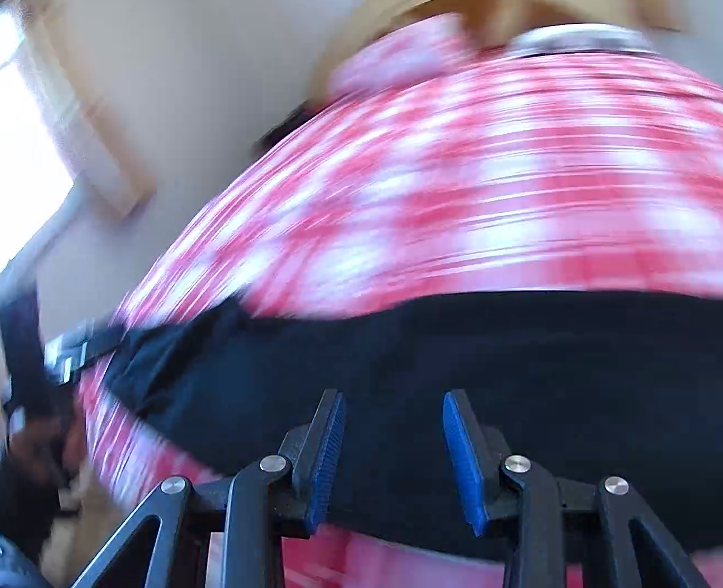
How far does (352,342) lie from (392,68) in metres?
1.22

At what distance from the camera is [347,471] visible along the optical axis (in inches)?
7.34

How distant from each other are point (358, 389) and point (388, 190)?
310 millimetres

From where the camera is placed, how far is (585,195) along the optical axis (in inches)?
10.93

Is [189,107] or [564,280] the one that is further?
[189,107]

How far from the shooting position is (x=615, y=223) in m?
0.22

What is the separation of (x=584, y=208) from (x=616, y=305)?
0.14 m

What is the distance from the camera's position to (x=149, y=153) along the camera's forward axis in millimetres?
1386

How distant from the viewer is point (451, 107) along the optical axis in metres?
0.69

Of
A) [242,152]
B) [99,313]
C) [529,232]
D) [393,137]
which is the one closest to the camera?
[529,232]

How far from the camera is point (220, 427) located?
0.25 meters

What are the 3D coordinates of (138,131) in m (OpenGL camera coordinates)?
(-1.143, 0.824, -1.314)

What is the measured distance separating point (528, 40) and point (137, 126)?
1.83 m

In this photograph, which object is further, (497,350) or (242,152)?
(242,152)

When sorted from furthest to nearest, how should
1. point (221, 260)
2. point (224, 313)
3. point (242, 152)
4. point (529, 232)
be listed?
1. point (242, 152)
2. point (221, 260)
3. point (224, 313)
4. point (529, 232)

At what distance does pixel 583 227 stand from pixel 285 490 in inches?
11.17

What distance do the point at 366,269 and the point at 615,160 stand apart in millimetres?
336

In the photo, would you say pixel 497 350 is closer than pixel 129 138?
Yes

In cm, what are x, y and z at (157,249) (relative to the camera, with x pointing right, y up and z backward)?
(-100.2, 22.6, -144.9)

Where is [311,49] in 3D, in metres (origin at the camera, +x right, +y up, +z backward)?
(-0.312, 1.375, -1.554)

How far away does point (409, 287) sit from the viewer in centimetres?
29.6

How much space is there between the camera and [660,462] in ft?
0.33

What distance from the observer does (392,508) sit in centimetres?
16.1
